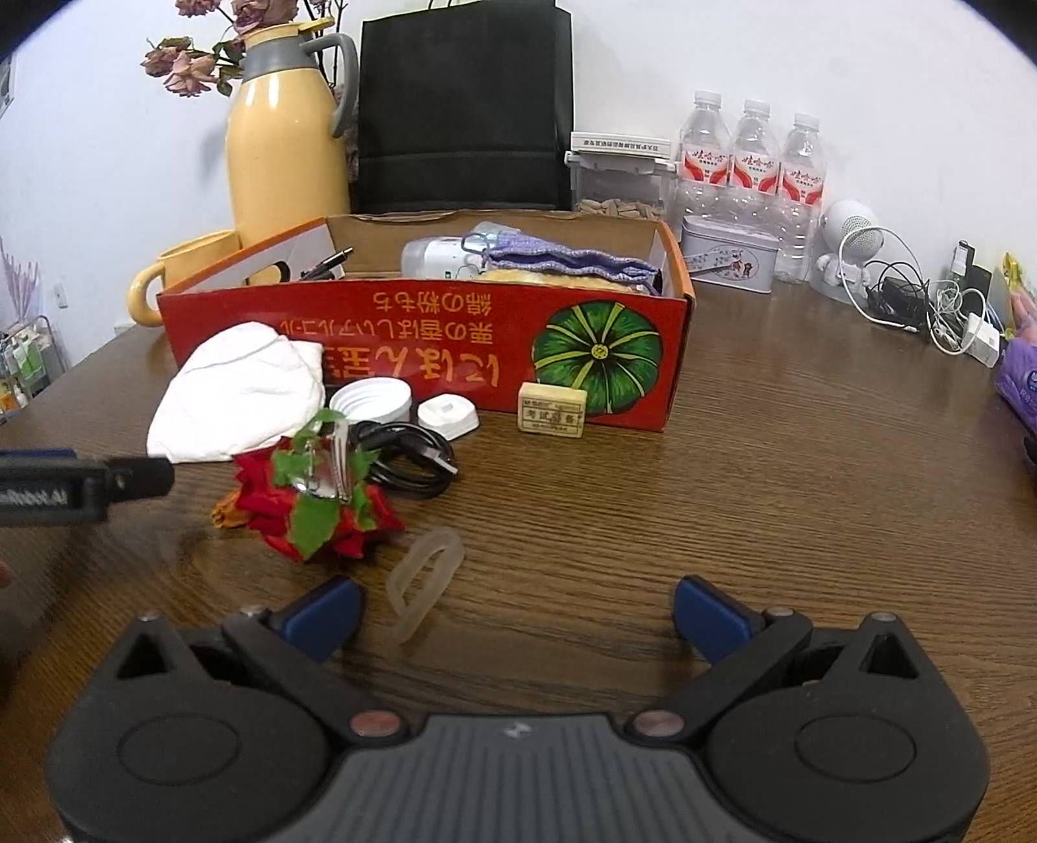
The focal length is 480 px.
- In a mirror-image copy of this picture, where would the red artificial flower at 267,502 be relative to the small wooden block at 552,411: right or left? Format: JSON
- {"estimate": "right"}
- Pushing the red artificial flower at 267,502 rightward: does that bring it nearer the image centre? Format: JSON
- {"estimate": "yes"}
